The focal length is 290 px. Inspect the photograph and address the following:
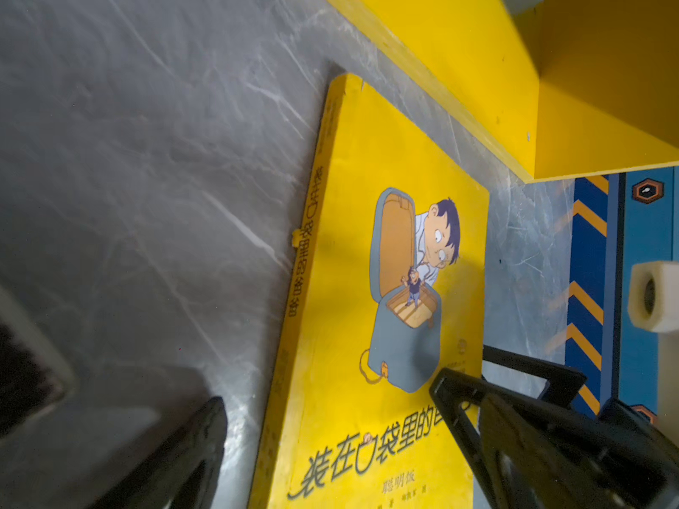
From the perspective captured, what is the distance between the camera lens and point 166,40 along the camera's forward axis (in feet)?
0.29

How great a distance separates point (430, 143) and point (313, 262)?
0.10 metres

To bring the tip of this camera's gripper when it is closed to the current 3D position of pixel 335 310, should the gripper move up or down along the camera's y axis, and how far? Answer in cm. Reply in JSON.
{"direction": "up", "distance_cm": 2.8}

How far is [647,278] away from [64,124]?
0.25 metres

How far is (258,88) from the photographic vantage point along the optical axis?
0.355ft

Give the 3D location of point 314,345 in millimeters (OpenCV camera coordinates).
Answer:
(-9, 33, 112)

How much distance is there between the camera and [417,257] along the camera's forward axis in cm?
15.2

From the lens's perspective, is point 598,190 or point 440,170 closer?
point 440,170

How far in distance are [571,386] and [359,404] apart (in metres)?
0.15

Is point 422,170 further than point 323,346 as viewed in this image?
Yes

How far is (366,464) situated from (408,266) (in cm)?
8.9

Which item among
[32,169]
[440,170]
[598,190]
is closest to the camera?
[32,169]

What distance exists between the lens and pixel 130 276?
8.6 centimetres

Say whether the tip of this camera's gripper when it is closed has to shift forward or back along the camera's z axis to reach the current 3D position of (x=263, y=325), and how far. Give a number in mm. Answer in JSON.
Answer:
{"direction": "forward", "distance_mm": 19}

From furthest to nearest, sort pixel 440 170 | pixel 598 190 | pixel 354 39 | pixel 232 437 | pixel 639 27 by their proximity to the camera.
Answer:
pixel 598 190 → pixel 639 27 → pixel 440 170 → pixel 354 39 → pixel 232 437

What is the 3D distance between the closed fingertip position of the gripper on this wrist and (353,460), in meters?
0.05

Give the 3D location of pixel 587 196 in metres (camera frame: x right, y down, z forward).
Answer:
(0.531, -0.116, 0.578)

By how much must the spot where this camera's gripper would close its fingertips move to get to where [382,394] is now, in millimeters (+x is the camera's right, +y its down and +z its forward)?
(17, 14, 44)

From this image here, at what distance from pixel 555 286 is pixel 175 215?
543mm

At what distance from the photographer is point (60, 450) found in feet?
0.26

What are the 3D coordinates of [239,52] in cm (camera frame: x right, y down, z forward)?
(-3.5, -6.8, 10.3)

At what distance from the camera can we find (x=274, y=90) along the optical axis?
0.369 ft

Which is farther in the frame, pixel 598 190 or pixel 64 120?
pixel 598 190

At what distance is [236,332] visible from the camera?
10.7 cm

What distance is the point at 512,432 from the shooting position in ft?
0.25

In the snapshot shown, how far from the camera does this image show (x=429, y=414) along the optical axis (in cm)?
16.5

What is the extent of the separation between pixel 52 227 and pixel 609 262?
0.77m
